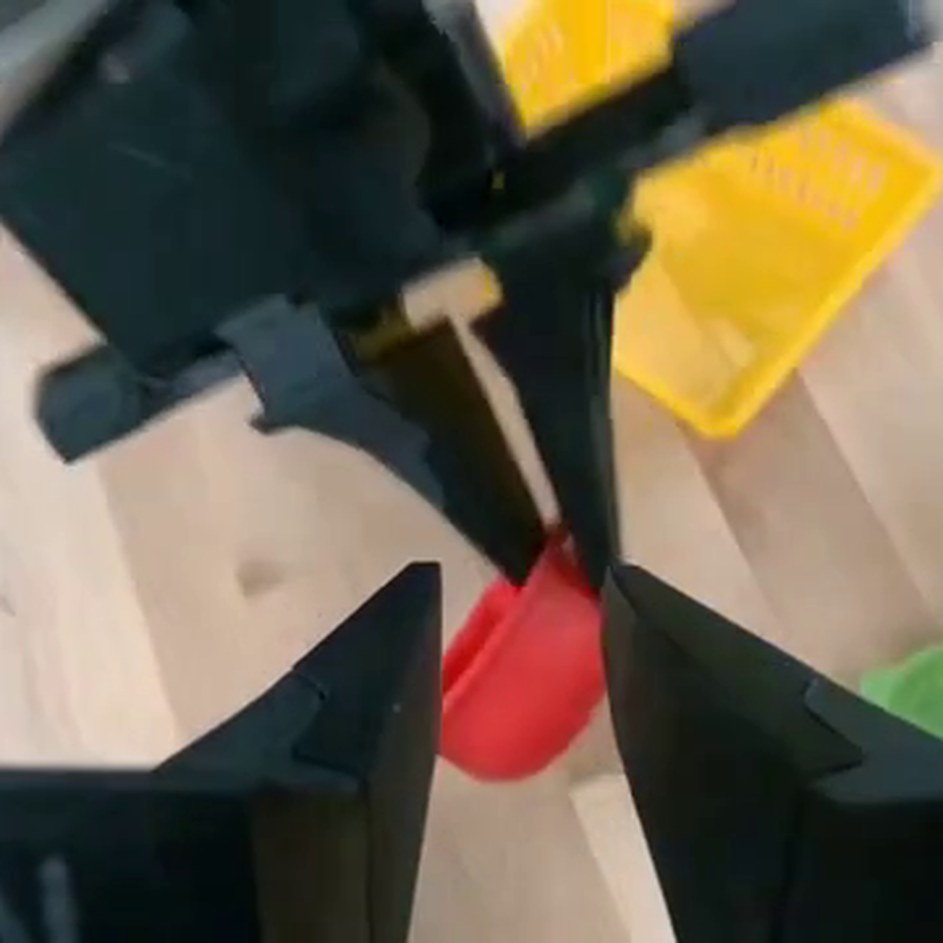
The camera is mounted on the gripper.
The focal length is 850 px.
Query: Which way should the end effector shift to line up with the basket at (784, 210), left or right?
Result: Right
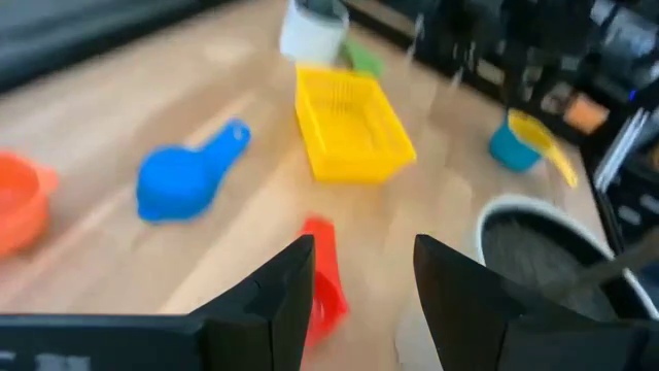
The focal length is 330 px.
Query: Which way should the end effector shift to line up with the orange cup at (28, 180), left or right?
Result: Left
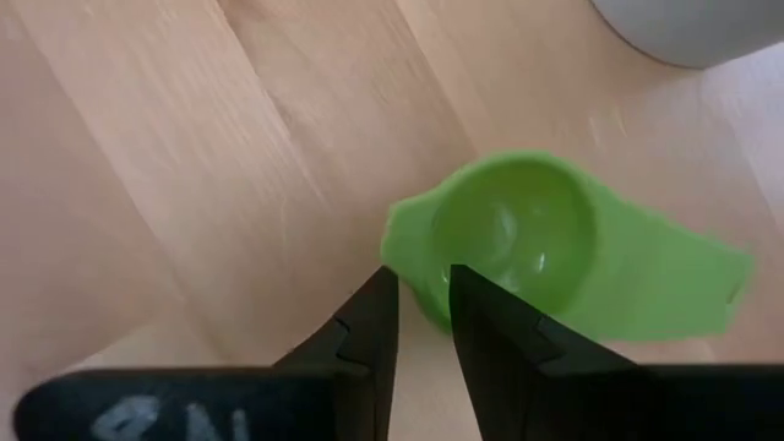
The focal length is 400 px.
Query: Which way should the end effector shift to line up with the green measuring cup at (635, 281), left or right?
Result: Right
